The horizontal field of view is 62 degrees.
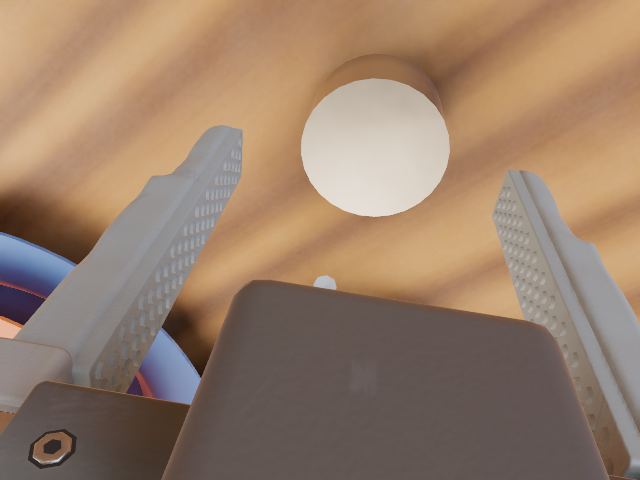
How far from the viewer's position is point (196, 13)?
0.208 meters

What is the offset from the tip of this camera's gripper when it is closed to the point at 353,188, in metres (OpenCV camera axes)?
(-0.003, 0.001, 0.036)

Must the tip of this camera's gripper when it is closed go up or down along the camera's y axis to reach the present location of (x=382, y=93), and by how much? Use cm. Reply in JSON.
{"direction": "up", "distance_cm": 2.9}

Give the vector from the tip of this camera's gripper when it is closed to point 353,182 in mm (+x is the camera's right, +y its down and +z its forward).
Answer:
(-3, -1, 35)

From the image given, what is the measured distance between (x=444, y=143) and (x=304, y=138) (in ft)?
0.165

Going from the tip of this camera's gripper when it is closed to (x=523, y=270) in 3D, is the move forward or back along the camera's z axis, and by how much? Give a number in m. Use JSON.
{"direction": "back", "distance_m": 0.034}

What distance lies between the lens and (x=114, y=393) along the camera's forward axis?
65mm

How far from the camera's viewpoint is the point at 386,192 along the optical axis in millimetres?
202

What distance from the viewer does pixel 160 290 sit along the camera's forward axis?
0.106 meters

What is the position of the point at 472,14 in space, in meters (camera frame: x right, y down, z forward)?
(0.056, -0.083, 0.197)

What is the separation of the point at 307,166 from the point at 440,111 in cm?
5.2

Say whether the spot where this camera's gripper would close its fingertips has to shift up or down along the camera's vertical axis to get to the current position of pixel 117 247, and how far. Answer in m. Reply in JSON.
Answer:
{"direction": "down", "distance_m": 0.023}

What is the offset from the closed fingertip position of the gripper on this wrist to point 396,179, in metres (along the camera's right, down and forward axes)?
(0.013, -0.002, 0.032)

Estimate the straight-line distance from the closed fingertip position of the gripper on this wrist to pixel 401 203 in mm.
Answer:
41

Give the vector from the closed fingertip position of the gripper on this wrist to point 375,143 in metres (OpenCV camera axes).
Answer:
(0.004, -0.014, 0.026)

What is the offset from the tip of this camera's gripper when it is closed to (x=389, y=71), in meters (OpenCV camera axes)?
(0.009, -0.038, 0.021)

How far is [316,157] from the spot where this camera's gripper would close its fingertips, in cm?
3.7

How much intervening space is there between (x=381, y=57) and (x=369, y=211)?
0.194 ft

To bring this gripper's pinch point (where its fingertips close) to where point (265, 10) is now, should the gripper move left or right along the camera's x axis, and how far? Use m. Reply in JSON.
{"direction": "left", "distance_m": 0.037}

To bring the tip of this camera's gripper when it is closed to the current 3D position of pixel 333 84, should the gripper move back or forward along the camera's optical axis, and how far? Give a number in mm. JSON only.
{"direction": "forward", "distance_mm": 26}
